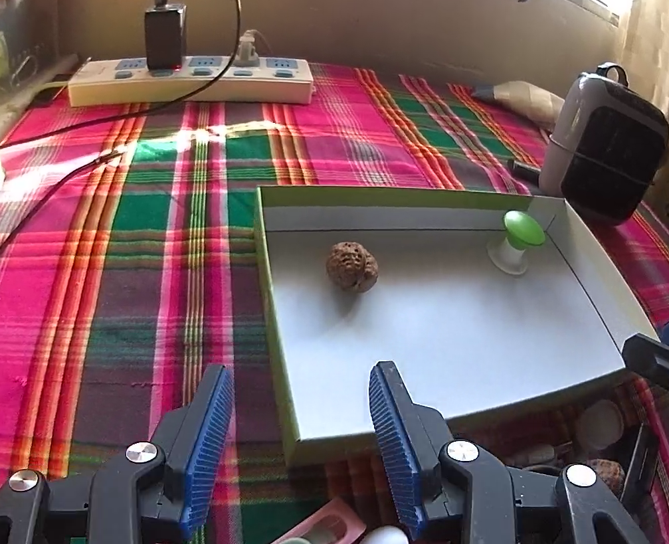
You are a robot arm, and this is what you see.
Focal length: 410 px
Could you estimate how far point x=373, y=46 is from the camera?
A: 20.0 cm
B: 54.0 cm
C: 32.8 cm
D: 12.1 cm
B
Which is nearer to the camera, would you say: point x=183, y=40 or point x=206, y=339?
A: point x=206, y=339
B: point x=183, y=40
A
Quick one: depth of point x=466, y=52?
A: 55.8 cm
B: 34.6 cm
A
